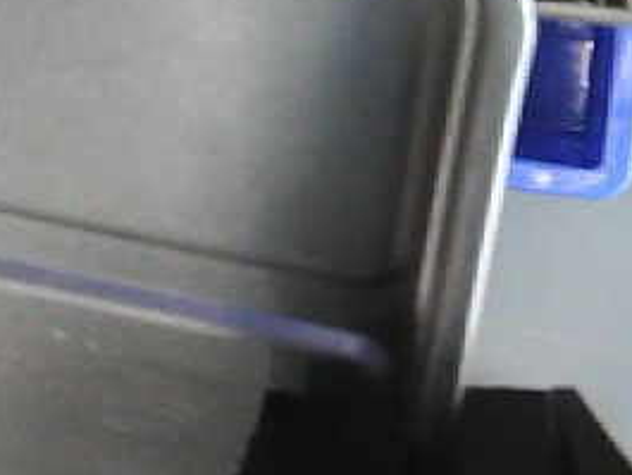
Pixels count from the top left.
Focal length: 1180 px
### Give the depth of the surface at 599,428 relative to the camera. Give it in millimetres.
106 mm

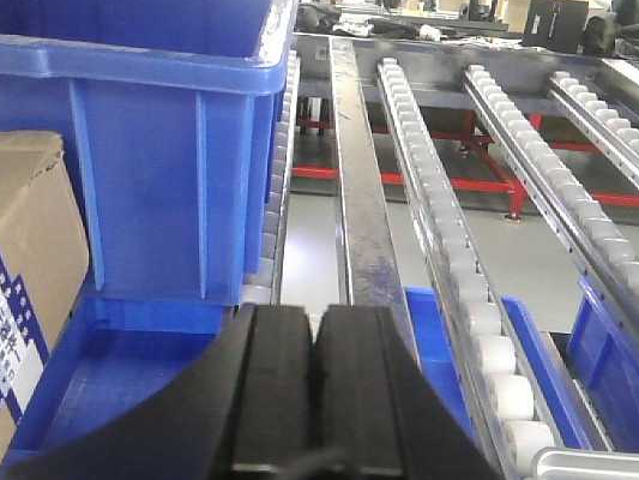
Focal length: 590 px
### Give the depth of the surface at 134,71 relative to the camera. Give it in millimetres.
291 mm

